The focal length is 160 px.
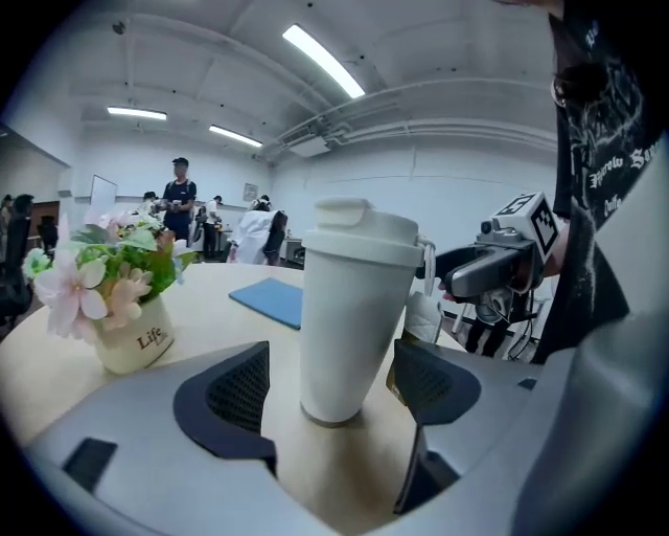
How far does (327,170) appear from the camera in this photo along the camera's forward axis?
3471 millimetres

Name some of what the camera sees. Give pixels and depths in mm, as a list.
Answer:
- cup (354, 313): 88 mm

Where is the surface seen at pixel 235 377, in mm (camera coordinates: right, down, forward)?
(-42, 46, 52)

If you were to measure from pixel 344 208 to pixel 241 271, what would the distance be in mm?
604

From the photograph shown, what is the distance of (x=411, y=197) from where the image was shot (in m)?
2.449

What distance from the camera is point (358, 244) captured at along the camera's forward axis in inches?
3.04

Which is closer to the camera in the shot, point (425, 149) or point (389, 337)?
point (389, 337)

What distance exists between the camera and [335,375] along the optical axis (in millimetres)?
102

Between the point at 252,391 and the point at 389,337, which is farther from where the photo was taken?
the point at 389,337

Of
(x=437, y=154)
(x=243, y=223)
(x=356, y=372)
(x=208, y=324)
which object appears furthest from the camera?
(x=437, y=154)

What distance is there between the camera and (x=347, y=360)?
3.83 inches

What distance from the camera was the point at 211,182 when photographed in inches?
132.67

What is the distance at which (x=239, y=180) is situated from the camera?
3.975m

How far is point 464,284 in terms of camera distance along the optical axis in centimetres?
12.2

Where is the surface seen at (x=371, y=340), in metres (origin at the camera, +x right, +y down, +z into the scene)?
(0.024, 0.047, 0.094)

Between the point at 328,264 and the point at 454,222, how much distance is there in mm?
2811

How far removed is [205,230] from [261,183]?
2385 millimetres

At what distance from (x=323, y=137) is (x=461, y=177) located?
2708mm
